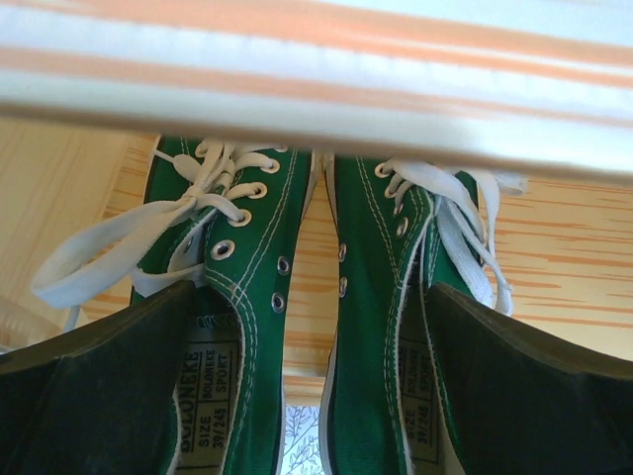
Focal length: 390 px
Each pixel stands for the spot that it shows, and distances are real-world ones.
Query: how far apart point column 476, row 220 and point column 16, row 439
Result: 165 mm
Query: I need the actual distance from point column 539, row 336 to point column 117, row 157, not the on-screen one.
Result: 220 mm
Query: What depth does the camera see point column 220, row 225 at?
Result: 151 mm
